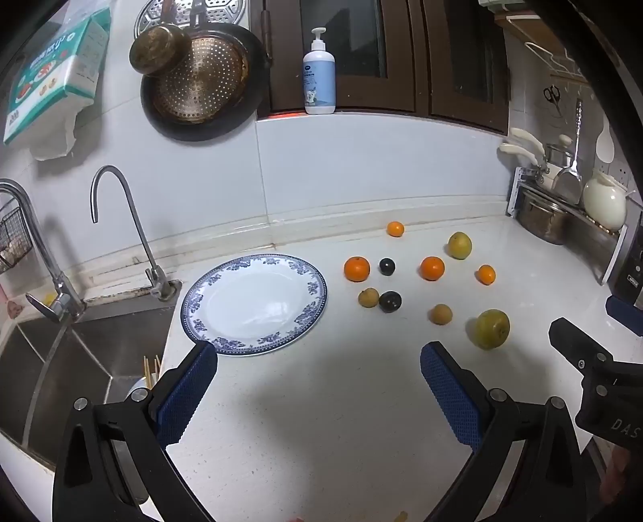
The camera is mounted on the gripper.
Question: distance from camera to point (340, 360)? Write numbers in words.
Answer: twenty-six centimetres

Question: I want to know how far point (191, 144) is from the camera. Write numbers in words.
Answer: thirty-five centimetres

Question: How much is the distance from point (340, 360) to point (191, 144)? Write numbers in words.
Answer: forty-two centimetres

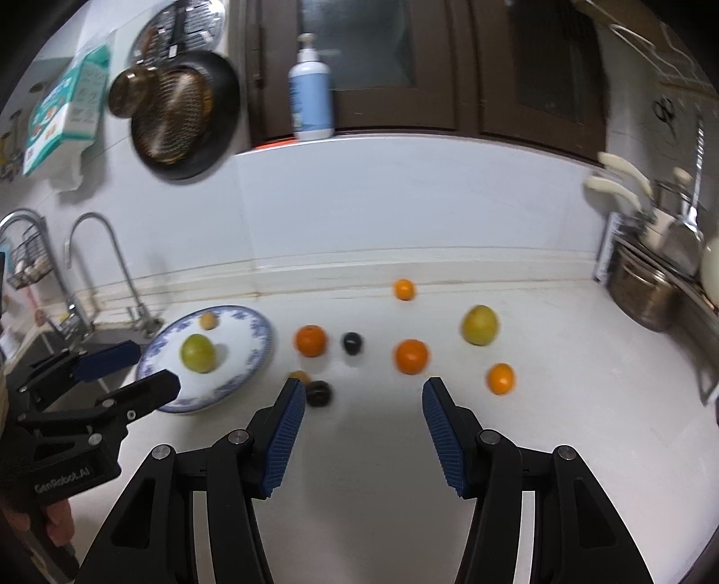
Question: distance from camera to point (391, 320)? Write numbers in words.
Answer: thirty-nine centimetres

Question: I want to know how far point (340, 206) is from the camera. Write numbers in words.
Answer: forty-one centimetres

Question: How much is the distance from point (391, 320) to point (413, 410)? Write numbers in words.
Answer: sixteen centimetres

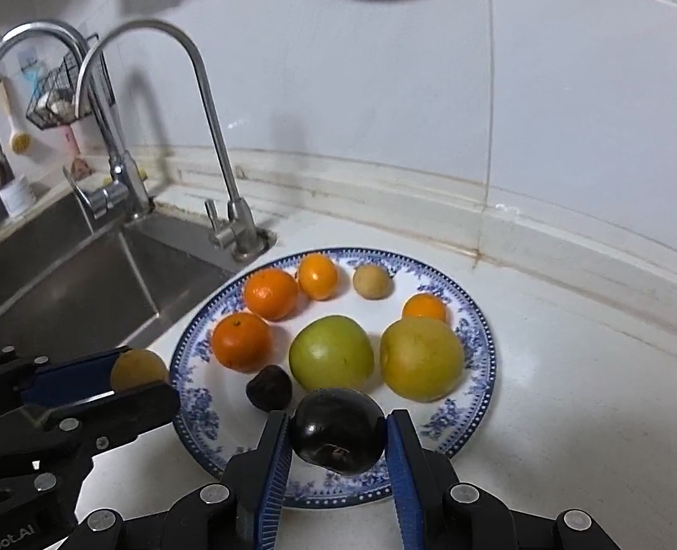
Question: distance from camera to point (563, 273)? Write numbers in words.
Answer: twenty-eight centimetres

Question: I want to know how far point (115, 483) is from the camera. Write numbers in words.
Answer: eighteen centimetres

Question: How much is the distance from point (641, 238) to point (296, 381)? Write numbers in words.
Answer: twenty-eight centimetres

